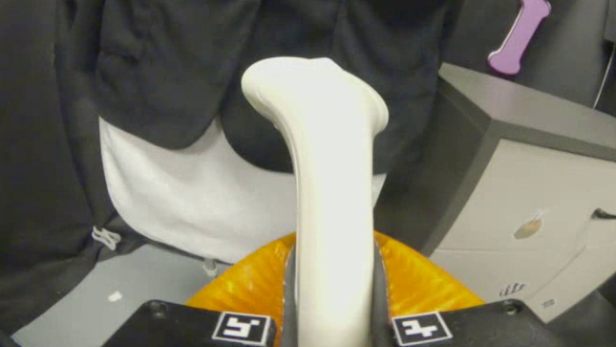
Estimate the camera's range to the spot at x=170, y=197. -> 33.6 cm
Say the depth of the spot at x=529, y=284. -> 35.2 cm
Please report the distance between the lens and the spot at x=347, y=283. -> 10.3 cm
What's the camera depth reading for the spot at x=196, y=63? -> 25.6 cm
